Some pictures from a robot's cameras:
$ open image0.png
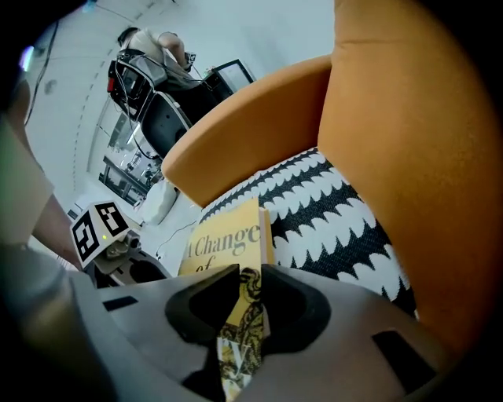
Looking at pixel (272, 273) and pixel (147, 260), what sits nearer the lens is pixel (272, 273).
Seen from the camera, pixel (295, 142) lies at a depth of 0.22 metres.
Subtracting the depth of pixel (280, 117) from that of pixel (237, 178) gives 0.08 metres.
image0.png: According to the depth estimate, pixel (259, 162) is 0.25 metres from the camera.
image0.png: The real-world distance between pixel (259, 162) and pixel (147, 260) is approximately 0.29 metres.
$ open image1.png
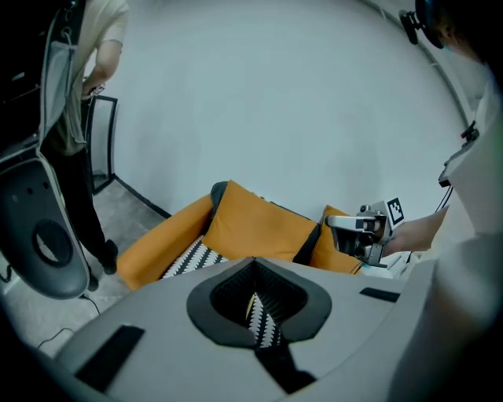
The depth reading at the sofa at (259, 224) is 0.55 metres.
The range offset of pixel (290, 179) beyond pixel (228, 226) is 0.13 metres.
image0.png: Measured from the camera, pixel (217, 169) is 0.26 metres away.
